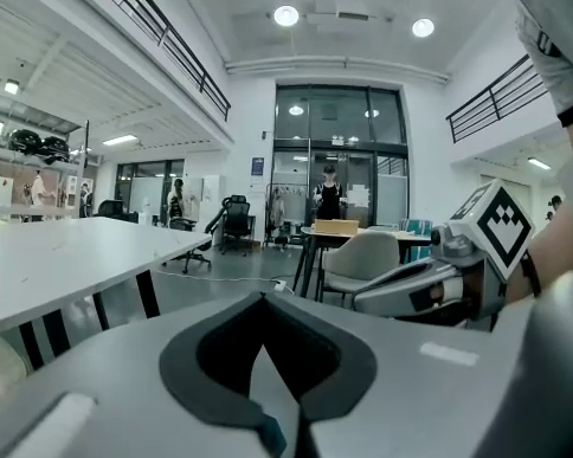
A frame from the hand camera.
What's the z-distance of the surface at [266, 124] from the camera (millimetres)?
The depth is 3902mm.
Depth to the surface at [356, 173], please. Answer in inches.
About 165.3in.
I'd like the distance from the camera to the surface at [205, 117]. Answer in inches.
Depth: 104.7in.
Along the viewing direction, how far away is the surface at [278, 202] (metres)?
Maybe 4.018m.
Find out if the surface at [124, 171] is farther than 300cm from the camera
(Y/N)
Y
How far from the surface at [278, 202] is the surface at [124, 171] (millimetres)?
5099mm or so.
